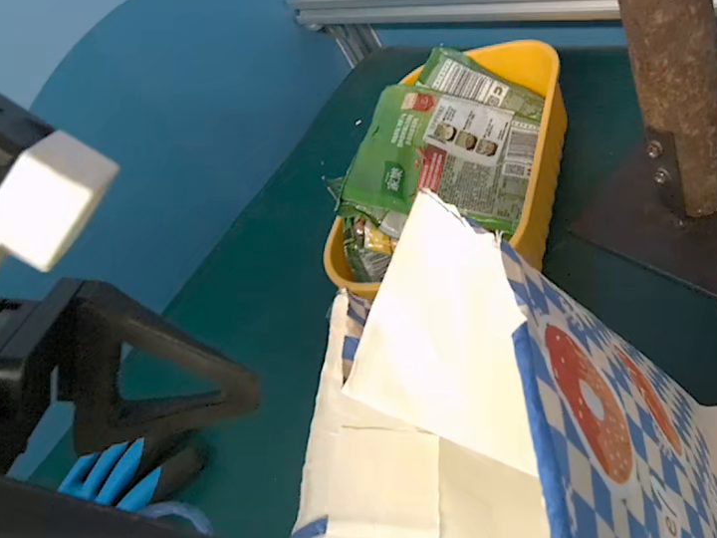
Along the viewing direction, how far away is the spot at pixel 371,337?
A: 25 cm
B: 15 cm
A: 25 cm
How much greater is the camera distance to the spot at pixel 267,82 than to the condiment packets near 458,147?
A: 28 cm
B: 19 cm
A: 28 cm
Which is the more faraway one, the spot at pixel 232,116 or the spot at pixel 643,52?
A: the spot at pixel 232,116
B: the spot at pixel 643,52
A: the spot at pixel 232,116
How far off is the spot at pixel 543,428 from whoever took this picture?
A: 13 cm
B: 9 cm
A: 13 cm
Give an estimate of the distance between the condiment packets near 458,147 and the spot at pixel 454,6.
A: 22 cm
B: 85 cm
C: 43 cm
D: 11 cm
A: 22 cm
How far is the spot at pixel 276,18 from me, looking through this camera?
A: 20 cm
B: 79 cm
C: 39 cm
B: 79 cm
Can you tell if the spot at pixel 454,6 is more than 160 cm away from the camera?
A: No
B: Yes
A: No
